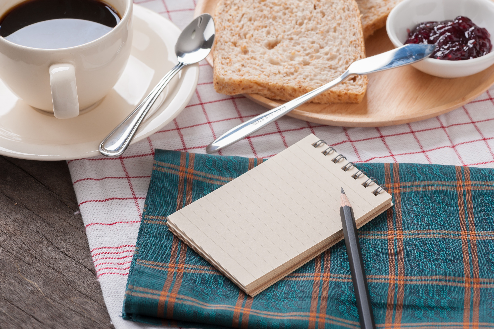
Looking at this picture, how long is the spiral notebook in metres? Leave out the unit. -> 0.116
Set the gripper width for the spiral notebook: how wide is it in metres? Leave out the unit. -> 0.065
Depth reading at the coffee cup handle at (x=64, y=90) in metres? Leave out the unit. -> 0.383
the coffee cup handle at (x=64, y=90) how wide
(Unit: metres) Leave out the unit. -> 0.015
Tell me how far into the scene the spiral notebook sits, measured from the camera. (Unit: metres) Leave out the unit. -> 0.391
